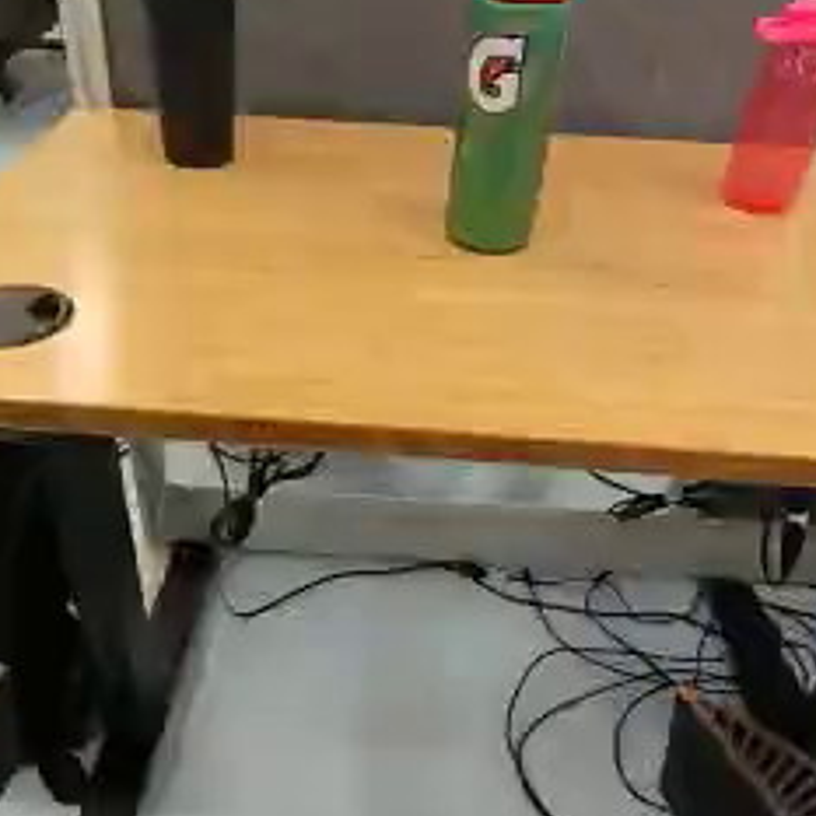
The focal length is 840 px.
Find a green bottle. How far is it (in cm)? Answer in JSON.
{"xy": [502, 148], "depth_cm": 62.6}
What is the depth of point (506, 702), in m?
1.13
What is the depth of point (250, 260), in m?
0.65
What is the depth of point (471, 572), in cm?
131.8
